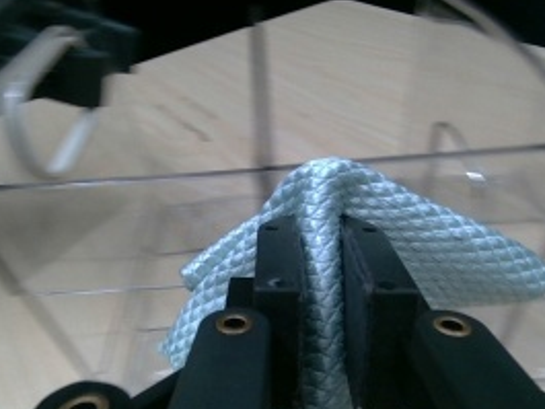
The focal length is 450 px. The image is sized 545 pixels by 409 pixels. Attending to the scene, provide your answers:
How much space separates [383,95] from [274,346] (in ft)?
1.188

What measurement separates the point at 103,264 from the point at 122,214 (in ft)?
0.149

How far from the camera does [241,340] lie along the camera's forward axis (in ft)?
0.209

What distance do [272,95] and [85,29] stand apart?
0.222 meters

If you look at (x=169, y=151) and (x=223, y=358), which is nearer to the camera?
(x=223, y=358)

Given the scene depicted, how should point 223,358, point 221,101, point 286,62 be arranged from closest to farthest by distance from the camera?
point 223,358 → point 221,101 → point 286,62

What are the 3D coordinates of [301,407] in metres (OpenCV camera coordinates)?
(0.005, 0.036, 0.077)

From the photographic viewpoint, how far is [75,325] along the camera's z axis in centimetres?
23.0

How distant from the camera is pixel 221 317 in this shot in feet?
0.227

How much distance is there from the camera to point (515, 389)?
0.053 metres

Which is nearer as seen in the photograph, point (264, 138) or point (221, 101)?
point (264, 138)

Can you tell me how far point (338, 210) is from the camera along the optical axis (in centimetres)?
10.4

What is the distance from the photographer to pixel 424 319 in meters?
0.067

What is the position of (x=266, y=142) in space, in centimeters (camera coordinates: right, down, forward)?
(-0.5, -4.8, 35.5)

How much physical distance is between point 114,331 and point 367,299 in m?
0.189

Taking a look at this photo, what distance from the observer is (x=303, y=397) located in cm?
7.9

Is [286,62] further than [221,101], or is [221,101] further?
[286,62]

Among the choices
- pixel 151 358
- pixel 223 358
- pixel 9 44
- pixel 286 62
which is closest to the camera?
pixel 223 358

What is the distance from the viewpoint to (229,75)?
46.1 cm

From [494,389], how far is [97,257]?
0.827 ft

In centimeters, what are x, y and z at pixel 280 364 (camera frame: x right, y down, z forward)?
(0.1, 2.6, 7.3)

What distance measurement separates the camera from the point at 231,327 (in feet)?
0.222
